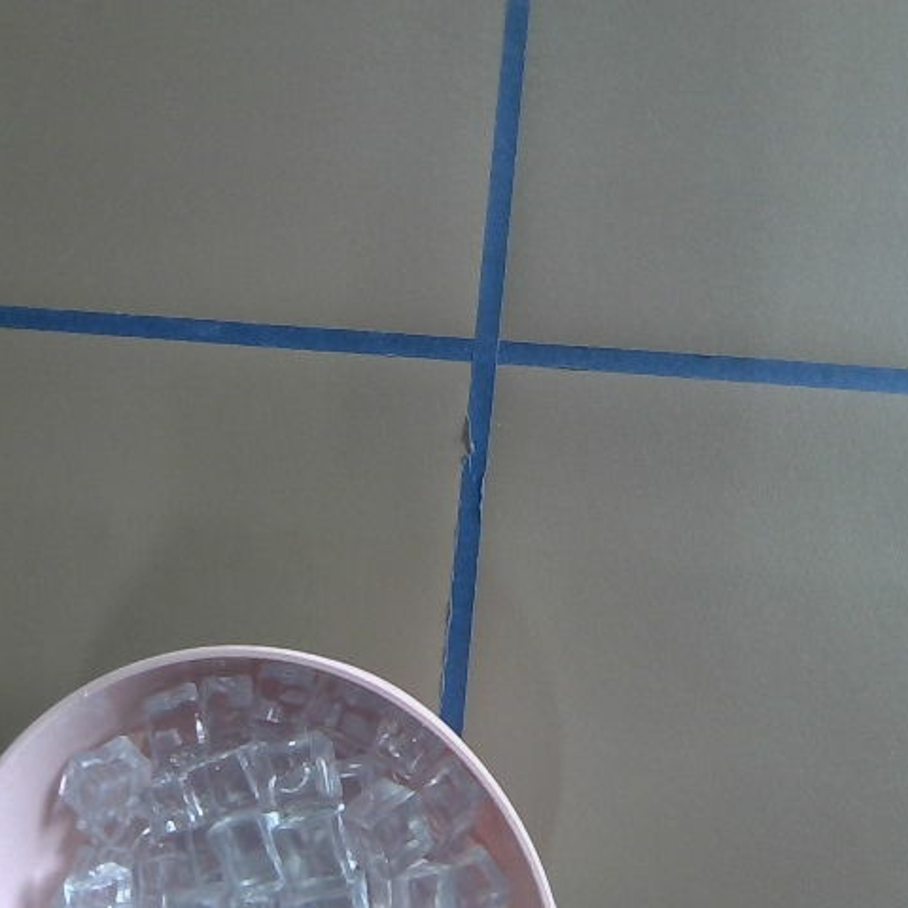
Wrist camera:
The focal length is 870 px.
Question: Tell me how far it is between the ice seen at <388, 821> and the bowl seen at <14, 842>. In metres, please. Just the number.
Answer: 0.134

Question: With the gripper opened to 0.014 m, will the ice seen at <388, 821> fit between the fingers? Answer yes or no.
Answer: no

Question: From the camera, how far is the ice seen at <388, 821> (metres)? Just the number.
Answer: 0.305

